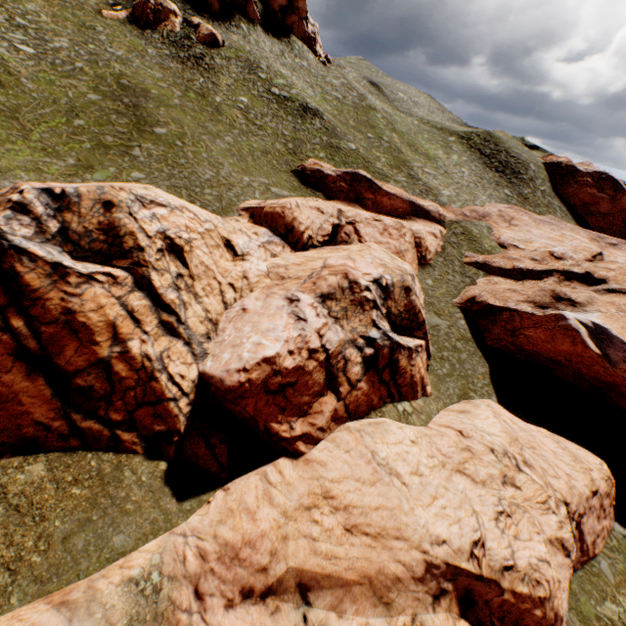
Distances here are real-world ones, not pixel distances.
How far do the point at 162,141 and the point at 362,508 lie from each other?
32.3 meters

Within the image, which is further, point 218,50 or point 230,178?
point 218,50

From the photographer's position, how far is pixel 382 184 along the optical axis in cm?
3666

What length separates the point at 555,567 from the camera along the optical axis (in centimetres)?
1408

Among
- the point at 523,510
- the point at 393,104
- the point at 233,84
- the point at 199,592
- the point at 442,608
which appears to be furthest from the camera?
the point at 393,104

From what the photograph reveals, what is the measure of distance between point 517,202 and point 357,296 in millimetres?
45208

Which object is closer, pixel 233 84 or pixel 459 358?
pixel 459 358

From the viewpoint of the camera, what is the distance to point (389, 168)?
41250 millimetres

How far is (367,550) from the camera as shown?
1302 centimetres

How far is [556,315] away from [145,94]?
4258cm

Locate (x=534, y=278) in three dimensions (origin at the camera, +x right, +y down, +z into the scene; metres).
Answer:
(22.24, -3.49, 31.42)

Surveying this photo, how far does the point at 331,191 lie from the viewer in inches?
1341

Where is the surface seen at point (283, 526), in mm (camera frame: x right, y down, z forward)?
(-1231, 8818, 12914)

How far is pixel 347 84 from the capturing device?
53656mm

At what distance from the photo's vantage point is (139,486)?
43.9 ft

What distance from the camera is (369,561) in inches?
506

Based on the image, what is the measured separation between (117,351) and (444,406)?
1989 cm

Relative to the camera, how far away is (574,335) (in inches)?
874

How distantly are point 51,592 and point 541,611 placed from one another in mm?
18236

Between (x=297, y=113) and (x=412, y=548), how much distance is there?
4593 centimetres

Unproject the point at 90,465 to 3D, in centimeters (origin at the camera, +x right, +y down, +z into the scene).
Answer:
(-940, 643, 1323)

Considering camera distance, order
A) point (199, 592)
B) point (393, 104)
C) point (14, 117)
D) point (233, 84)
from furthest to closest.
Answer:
point (393, 104) > point (233, 84) > point (14, 117) > point (199, 592)

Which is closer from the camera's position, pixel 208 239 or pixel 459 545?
pixel 459 545
